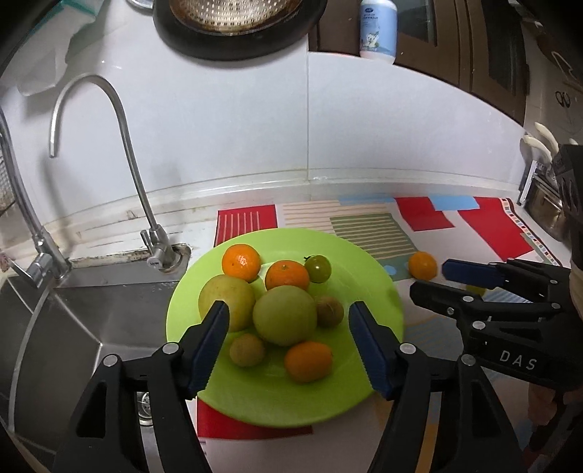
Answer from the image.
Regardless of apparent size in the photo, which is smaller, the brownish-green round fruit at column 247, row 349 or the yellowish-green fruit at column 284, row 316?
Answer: The brownish-green round fruit
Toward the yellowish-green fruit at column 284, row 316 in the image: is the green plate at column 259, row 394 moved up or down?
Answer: Up
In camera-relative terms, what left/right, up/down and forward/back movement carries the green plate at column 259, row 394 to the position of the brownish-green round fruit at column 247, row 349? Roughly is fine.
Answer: 1 centimetre left, then 3 centimetres up, then 2 centimetres forward
